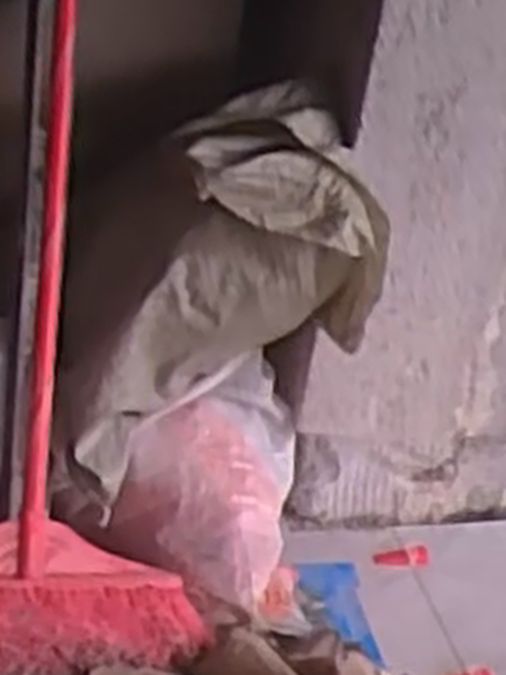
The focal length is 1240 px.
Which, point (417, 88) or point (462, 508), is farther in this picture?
point (462, 508)

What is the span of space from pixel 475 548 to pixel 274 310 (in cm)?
46.5

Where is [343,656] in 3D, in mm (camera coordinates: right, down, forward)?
(90, 318, 1210)

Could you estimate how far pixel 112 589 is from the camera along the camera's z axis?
1207mm

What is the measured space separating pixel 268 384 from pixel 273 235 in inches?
9.55

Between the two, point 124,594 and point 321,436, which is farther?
point 321,436

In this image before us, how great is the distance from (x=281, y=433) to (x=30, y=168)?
1.336ft

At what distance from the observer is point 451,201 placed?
1305mm

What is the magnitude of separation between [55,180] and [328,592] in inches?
22.43

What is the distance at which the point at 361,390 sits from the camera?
1.41 meters

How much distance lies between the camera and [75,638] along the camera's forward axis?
1167mm

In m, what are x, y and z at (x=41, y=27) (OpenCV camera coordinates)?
(-0.211, -0.308, 1.270)

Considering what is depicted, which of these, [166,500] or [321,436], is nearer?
[166,500]

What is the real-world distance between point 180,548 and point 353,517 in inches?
12.81

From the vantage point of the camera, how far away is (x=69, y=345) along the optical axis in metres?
1.29

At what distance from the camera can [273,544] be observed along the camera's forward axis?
52.49 inches

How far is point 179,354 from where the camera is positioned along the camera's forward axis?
50.81 inches

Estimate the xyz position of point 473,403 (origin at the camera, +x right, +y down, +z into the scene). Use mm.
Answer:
(266, 80, 1482)

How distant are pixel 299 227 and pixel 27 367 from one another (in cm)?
32.8

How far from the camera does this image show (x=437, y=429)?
1496 millimetres

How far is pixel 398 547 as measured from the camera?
4.929 feet
